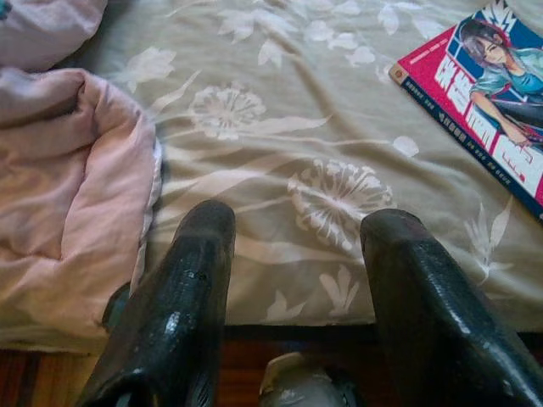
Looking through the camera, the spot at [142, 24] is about 28.9 centimetres away.
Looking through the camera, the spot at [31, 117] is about 20.5 centimetres away.
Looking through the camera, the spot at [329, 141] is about 26.7 centimetres away.
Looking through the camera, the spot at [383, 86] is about 29.2 centimetres away.
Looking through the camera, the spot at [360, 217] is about 24.8 centimetres away.
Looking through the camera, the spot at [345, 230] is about 24.6 centimetres away.
